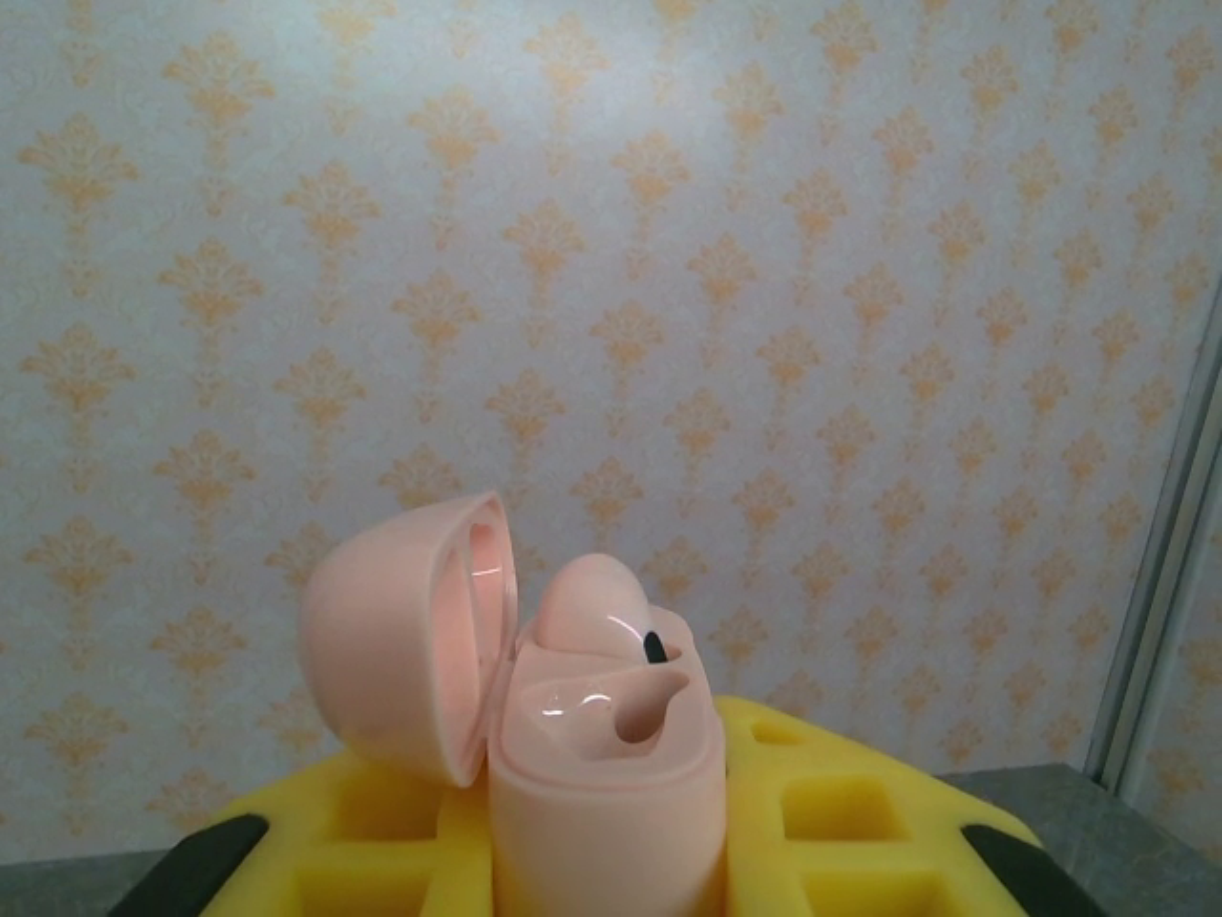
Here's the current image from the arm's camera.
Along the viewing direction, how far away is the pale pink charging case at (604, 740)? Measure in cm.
Looking through the camera, the pale pink charging case at (604, 740) is about 6.8 cm away.
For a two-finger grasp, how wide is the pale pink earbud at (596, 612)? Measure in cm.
Side to side, the width of the pale pink earbud at (596, 612) is about 1.2 cm.
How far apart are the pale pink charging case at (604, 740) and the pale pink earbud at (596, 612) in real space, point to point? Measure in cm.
The Euclidean distance from the pale pink charging case at (604, 740) to the pale pink earbud at (596, 612) measures 1.5 cm.
